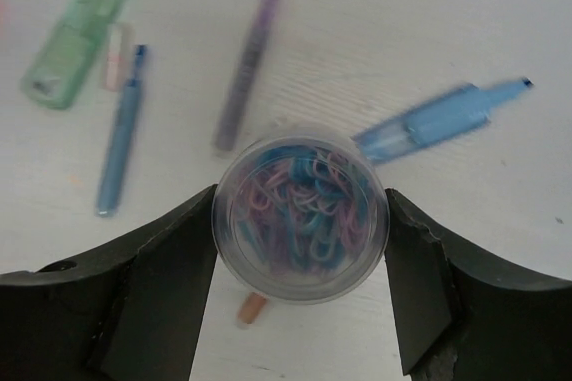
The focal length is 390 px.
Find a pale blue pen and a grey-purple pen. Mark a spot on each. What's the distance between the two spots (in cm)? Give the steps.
Pale blue pen: at (113, 173), depth ≈ 23.3 cm
Grey-purple pen: at (233, 112), depth ≈ 23.7 cm
Offset in the image plane ≈ 8.0 cm
Depth offset = 23.7 - 23.3 = 0.4 cm
Total distance = √(offset in the image plane² + depth offset²) = √(8.0² + 0.4²) = 8.0 cm
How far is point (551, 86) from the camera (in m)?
0.240
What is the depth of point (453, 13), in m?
0.237
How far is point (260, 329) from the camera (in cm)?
24.7
